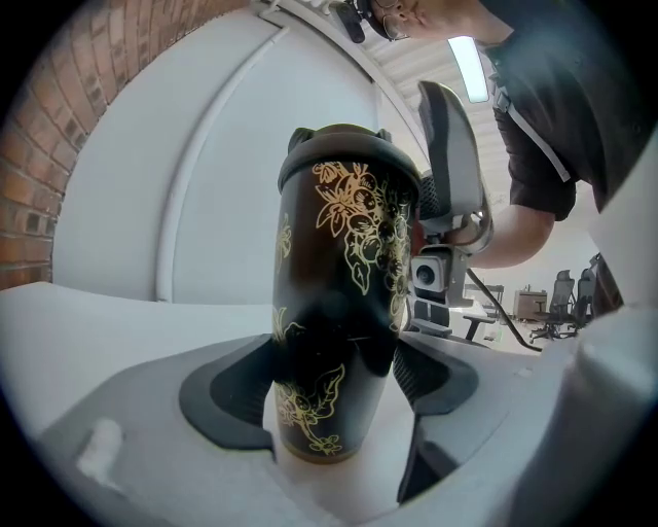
i need the depth for the cup seen at (344, 258) -> 7.4 centimeters
How far does point (396, 192) lie from the point of view of this shot? -> 7.9 centimeters
depth from camera for point (264, 307) -> 42.3 centimeters
which is nearer, point (334, 275) or point (233, 141) -> point (334, 275)
Using depth, how far is the cup seen at (344, 258) from point (408, 135)? -> 237.1 centimeters
